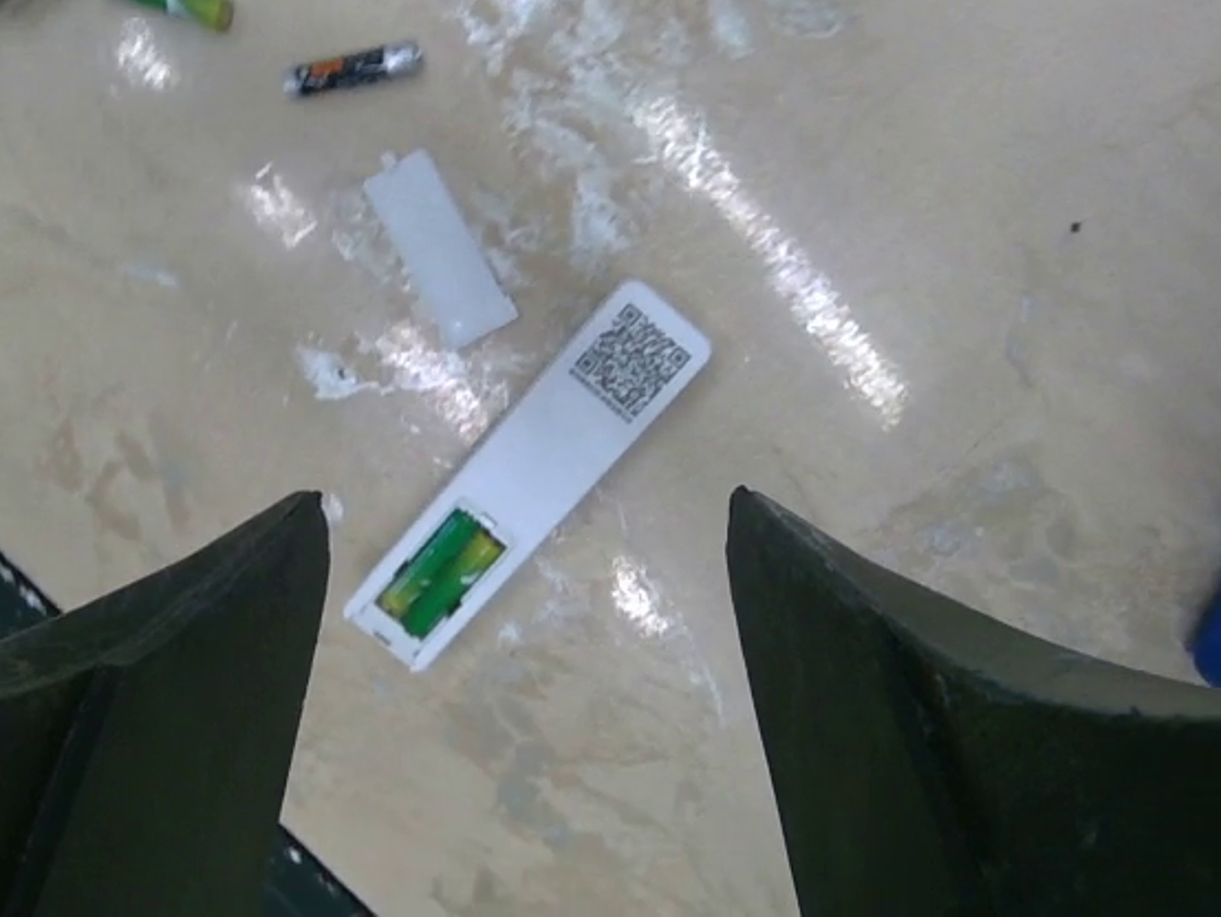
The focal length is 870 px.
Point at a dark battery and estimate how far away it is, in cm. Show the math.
Position in the image: (400, 58)
Opposite edges: (284, 86), (422, 54)
Apparent size = √((422 − 284)² + (86 − 54)²) = 142 px
True size ≈ 4.4 cm
Distance = focal length × true size ÷ apparent size = 870 × 4.4 ÷ 142 = 27.0 cm
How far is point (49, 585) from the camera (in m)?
0.319
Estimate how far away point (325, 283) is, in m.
0.287
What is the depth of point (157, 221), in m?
0.287
